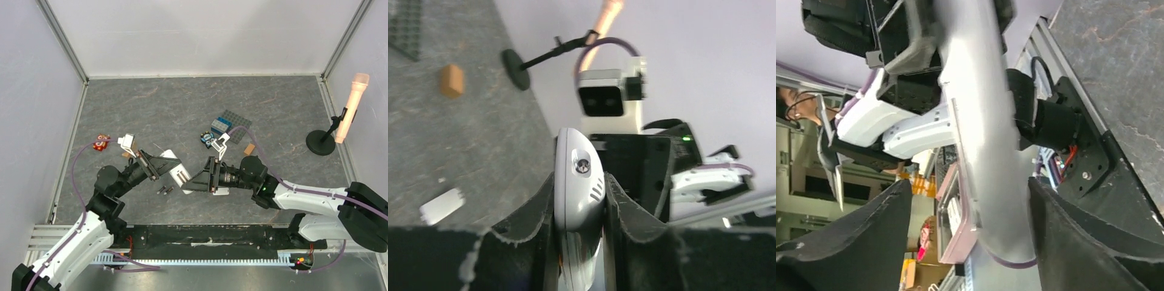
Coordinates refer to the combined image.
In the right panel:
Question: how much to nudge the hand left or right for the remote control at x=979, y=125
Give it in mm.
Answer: Right 4mm.

